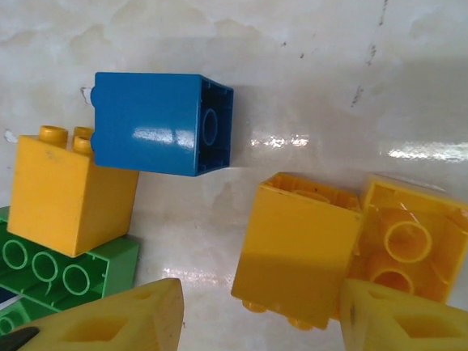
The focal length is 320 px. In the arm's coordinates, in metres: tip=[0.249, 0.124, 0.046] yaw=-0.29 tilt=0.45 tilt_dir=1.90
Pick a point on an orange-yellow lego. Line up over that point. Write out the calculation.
Orange-yellow lego: pixel (70, 203)
Spot straight below the gripper: (262, 291)
Error right in the picture ≈ -0.071 m
Error up in the picture ≈ 0.024 m
Picture right, in the arm's axes = (cos(yaw), sin(yaw)) = (cos(-0.29), sin(-0.29)) = (0.958, -0.286)
Picture up, in the arm's axes = (-sin(yaw), cos(yaw)) = (0.286, 0.958)
Move = error right × picture right + error up × picture up = -0.071 × (0.958, -0.286) + 0.024 × (0.286, 0.958) = (-0.061, 0.043) m
Goal = tip + move = (0.249, 0.124) + (-0.061, 0.043) = (0.188, 0.167) m
Distance to move = √((-0.061)² + 0.043²) = 0.075 m
Lined up to begin with (within 0.02 m)? 0.075 ≥ 0.02, so no
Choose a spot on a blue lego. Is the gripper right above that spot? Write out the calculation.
Blue lego: pixel (163, 122)
Spot straight below the gripper: (262, 291)
Error right in the picture ≈ -0.032 m
Error up in the picture ≈ 0.051 m
Picture right, in the arm's axes = (cos(yaw), sin(yaw)) = (cos(-0.29), sin(-0.29)) = (0.958, -0.286)
Picture up, in the arm's axes = (-sin(yaw), cos(yaw)) = (0.286, 0.958)
Move = error right × picture right + error up × picture up = -0.032 × (0.958, -0.286) + 0.051 × (0.286, 0.958) = (-0.016, 0.058) m
Goal = tip + move = (0.249, 0.124) + (-0.016, 0.058) = (0.233, 0.182) m
Distance to move = √((-0.016)² + 0.058²) = 0.060 m
Lined up (within 0.02 m)? 0.060 ≥ 0.02, so no
